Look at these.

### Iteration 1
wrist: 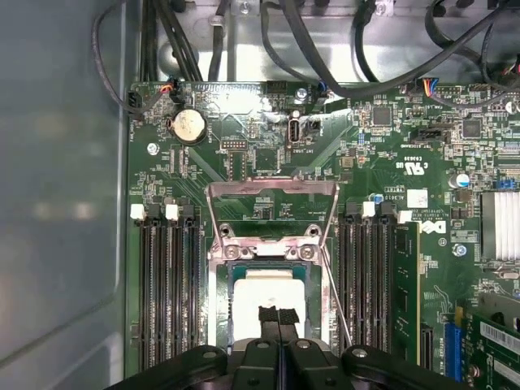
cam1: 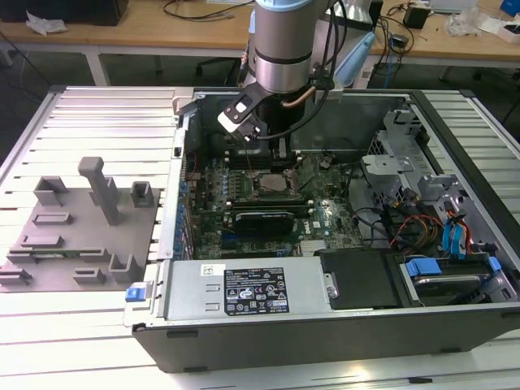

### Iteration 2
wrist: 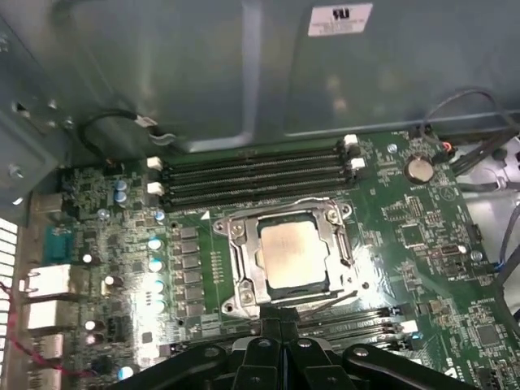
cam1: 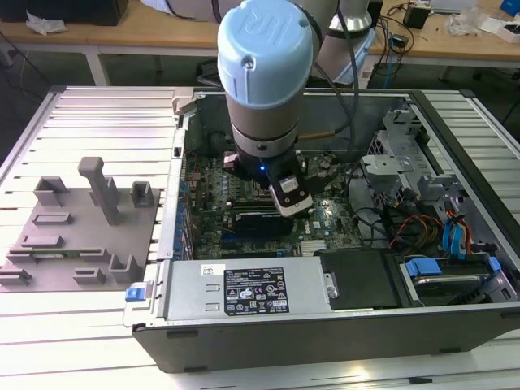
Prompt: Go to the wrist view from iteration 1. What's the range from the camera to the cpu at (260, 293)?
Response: It's about 195mm away.

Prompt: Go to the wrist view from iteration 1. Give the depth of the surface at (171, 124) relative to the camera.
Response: The depth is 200mm.

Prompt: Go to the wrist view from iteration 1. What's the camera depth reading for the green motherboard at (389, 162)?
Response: Roughly 207mm from the viewpoint.

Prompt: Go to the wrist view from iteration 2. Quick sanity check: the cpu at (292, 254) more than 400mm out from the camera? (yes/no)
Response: no

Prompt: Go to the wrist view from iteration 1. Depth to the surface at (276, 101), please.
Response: I'd estimate 209mm.

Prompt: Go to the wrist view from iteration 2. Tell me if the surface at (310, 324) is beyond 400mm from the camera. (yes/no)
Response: no

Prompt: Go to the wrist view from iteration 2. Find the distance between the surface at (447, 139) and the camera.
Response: 286mm, roughly.

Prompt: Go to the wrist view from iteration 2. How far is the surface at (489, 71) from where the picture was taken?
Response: The camera is 220mm from the surface at (489, 71).

